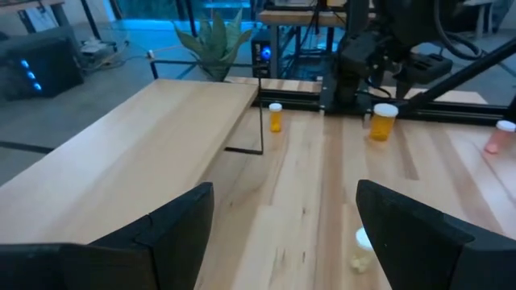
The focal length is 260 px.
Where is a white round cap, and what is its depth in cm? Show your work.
Pixel: (359, 238)
Edge pixels: (358, 230), (366, 249)
Size in the image = sqrt((366 - 358)**2 + (249 - 230)**2) = 21 px
Physical size ~ 2.2 cm
Depth = focal length * physical size / size in the image = 260 * 2.2 / 21 = 27.2 cm
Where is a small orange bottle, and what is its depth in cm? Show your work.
Pixel: (275, 107)
Edge pixels: (275, 103), (275, 131)
Size in the image = 131 - 103 = 28 px
Physical size ~ 6.5 cm
Depth = focal length * physical size / size in the image = 260 * 6.5 / 28 = 60.4 cm
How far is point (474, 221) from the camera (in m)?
0.382
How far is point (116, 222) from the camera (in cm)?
22.2
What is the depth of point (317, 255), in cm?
35.0
